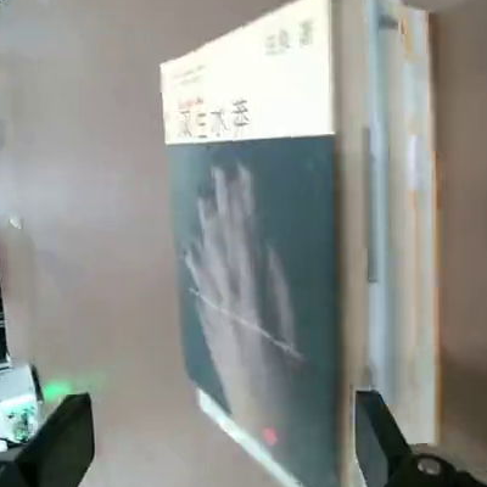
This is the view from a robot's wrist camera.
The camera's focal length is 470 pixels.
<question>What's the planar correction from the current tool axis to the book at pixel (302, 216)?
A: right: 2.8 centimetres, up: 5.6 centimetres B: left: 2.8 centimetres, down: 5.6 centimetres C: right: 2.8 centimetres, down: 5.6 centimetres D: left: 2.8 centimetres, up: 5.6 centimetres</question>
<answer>A: right: 2.8 centimetres, up: 5.6 centimetres</answer>
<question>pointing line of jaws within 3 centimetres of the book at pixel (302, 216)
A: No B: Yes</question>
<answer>A: No</answer>
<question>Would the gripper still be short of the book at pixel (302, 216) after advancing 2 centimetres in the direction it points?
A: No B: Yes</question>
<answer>B: Yes</answer>
